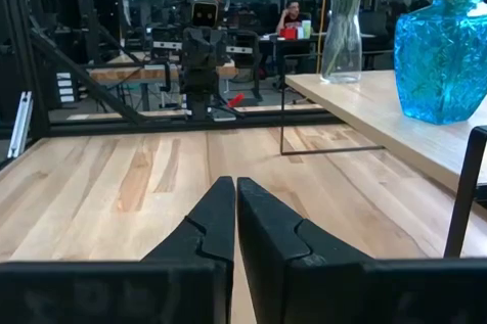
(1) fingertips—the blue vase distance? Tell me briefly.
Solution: Approximately 10.5 inches.
